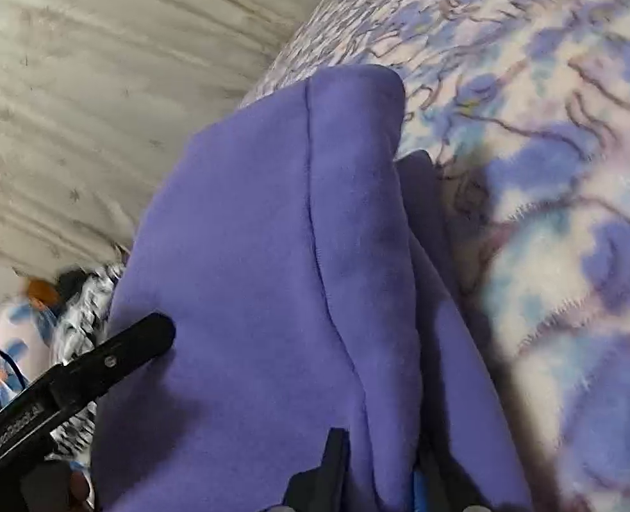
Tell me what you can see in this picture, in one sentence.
A purple piece of fabric is held up in front of black gripper parts, with a multicoloured patterned blanket on the right and a pale patterned cloth at the upper left.

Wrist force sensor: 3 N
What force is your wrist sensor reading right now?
The wrist force sensor reads 3 N.

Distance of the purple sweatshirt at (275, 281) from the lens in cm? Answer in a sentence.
The purple sweatshirt at (275, 281) appears at a camera distance of 14.5 cm.

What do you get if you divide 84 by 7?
84 divided by 7 is 12.

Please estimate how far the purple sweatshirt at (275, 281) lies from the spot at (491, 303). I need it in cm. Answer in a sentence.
Measured in 3D, the distance from the purple sweatshirt at (275, 281) to the spot at (491, 303) is 8.2 cm.

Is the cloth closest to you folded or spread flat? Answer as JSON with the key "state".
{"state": "folded"}

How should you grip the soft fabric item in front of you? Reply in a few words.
Gently pinch a folded edge.

